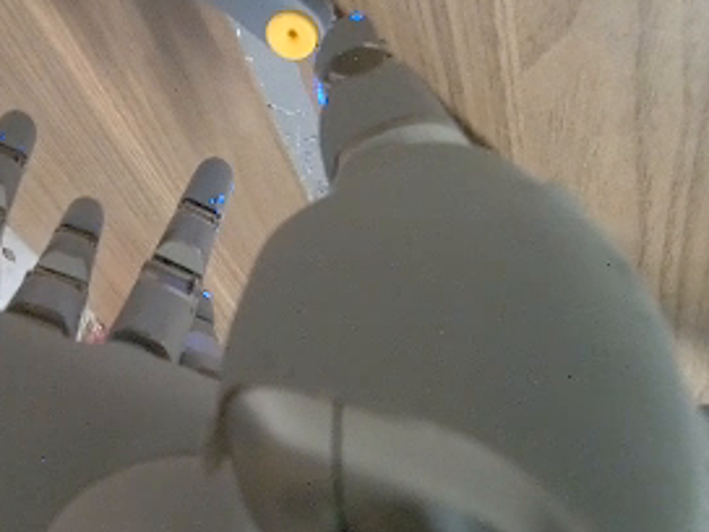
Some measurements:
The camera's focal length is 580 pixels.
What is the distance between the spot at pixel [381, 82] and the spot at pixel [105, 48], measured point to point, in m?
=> 0.172 m
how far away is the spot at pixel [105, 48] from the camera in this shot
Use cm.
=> 21.8 cm, roughly.
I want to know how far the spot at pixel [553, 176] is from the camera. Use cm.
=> I'd estimate 22.8 cm.
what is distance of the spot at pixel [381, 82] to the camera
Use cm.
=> 9.5 cm from the camera.
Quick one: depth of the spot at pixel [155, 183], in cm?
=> It's roughly 29.1 cm from the lens.
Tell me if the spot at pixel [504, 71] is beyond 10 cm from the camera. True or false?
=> true
